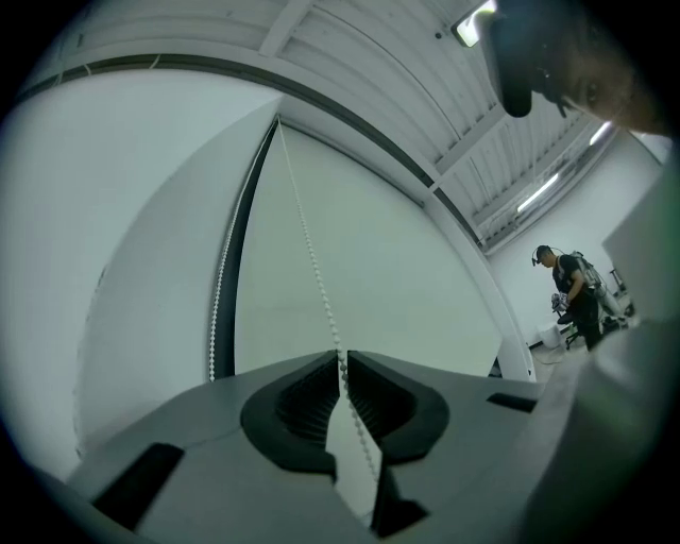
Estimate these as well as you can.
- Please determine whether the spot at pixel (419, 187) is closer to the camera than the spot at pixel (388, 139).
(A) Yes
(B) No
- (B) No
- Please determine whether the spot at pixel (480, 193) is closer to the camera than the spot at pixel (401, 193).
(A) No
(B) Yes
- (A) No
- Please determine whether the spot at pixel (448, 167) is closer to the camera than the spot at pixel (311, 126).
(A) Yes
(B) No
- (B) No
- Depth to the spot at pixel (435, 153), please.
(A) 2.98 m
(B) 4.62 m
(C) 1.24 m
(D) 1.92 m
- (C) 1.24 m
